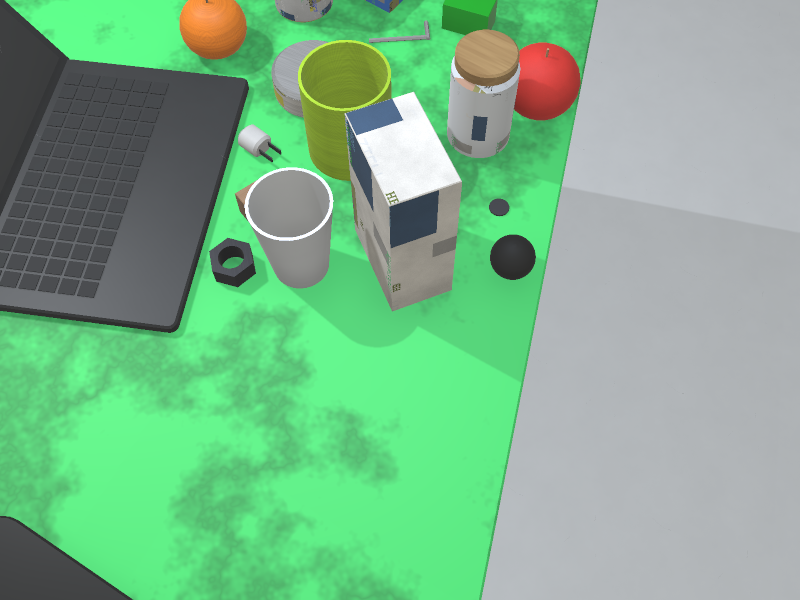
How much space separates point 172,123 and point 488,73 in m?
0.339

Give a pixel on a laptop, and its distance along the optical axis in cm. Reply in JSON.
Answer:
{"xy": [105, 181], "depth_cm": 88.1}

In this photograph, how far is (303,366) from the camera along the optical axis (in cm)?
79.9

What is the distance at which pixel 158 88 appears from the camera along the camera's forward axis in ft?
3.078

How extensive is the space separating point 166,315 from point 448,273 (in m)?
0.262

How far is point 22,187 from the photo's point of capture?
34.57 inches

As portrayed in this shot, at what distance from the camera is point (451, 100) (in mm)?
858

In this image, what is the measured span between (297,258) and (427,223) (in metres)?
0.130

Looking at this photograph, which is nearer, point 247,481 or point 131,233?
point 247,481

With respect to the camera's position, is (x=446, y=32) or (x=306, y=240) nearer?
(x=306, y=240)

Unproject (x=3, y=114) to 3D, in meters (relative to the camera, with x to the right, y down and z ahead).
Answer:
(-0.396, -0.185, 0.879)

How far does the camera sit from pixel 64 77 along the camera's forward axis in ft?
3.108

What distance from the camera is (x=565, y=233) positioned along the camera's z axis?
5.274 feet

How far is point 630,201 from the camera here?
1640mm

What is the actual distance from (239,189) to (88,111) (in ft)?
0.620

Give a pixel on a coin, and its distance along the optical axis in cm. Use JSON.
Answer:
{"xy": [499, 207], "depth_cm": 87.7}

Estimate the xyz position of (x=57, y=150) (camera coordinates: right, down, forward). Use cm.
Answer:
(-35.0, -15.3, 90.0)

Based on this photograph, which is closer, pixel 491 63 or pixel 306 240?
pixel 306 240

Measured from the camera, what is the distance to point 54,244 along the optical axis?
84.7cm
